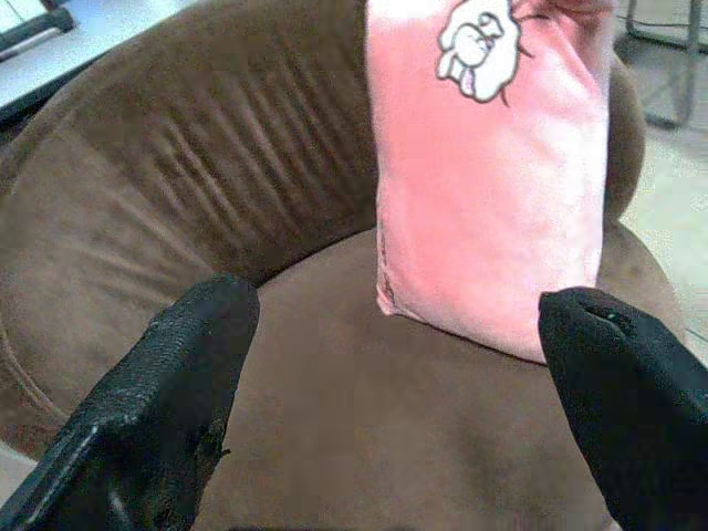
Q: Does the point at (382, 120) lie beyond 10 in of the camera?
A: yep
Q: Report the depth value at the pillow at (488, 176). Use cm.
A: around 38.8 cm
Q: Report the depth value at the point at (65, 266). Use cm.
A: around 51.6 cm
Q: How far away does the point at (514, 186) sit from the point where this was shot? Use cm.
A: around 38.2 cm
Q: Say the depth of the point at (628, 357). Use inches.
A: around 2.9 in
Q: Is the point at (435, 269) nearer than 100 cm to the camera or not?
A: yep
